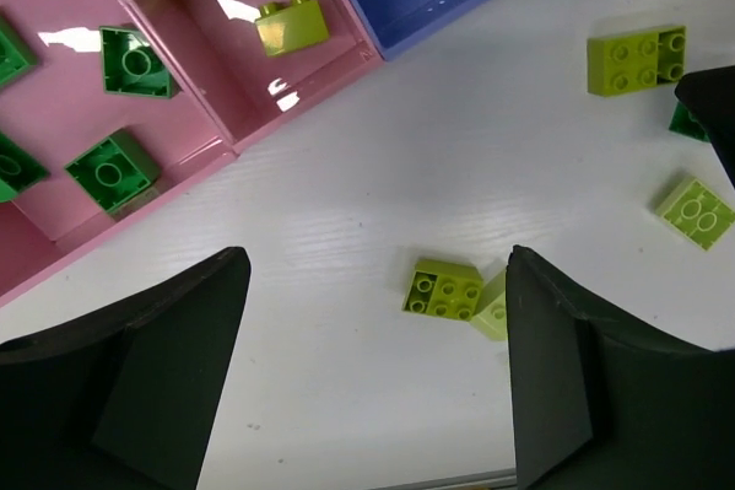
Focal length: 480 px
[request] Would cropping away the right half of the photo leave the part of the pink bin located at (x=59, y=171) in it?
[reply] Yes.
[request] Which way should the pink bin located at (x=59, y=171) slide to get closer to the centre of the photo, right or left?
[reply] Right.
